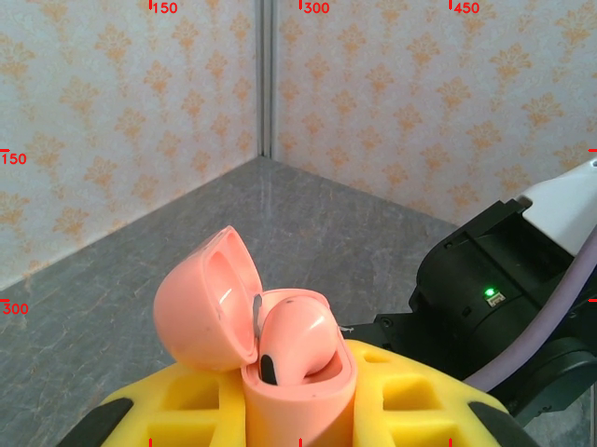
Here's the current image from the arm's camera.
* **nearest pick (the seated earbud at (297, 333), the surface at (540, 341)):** seated earbud at (297, 333)
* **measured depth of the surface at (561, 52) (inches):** 21
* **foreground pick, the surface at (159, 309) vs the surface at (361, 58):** surface at (159, 309)
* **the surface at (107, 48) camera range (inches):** 21
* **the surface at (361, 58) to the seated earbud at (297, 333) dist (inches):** 29
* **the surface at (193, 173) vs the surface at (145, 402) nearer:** surface at (145, 402)
